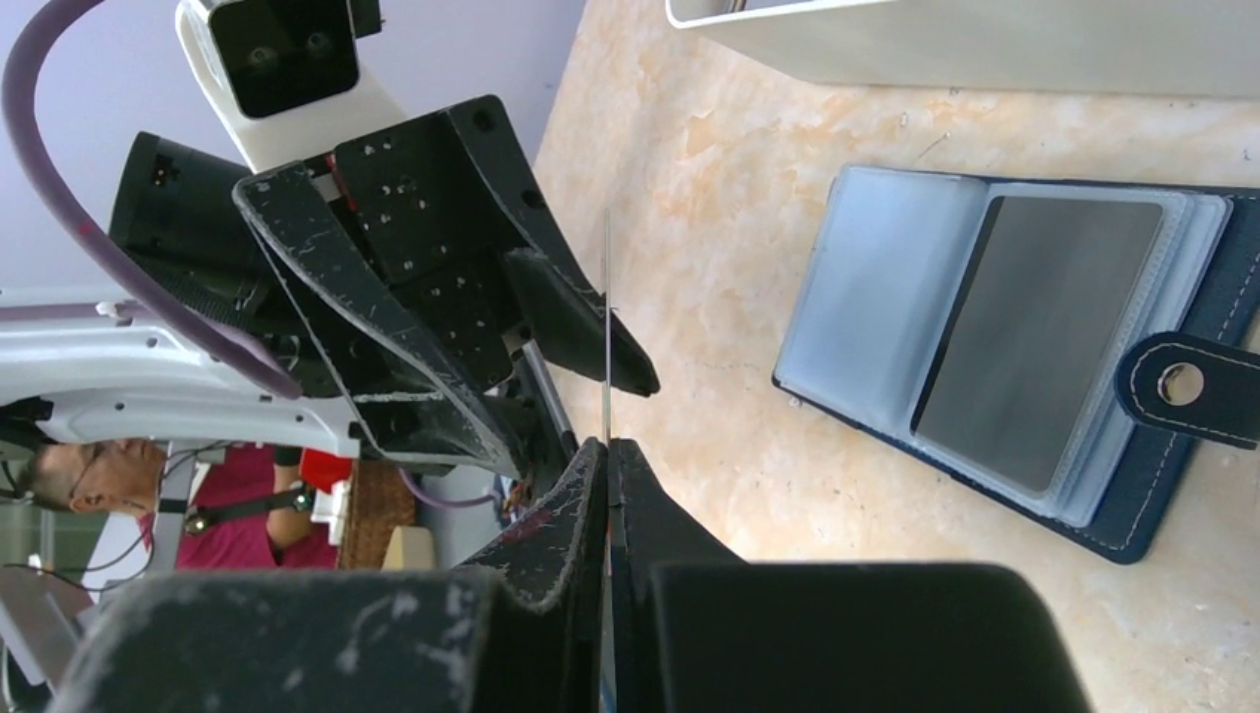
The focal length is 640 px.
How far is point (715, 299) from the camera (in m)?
0.368
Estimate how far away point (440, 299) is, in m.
0.226
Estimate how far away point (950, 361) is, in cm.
21.9
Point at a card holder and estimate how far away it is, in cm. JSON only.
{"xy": [850, 355], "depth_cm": 25.7}
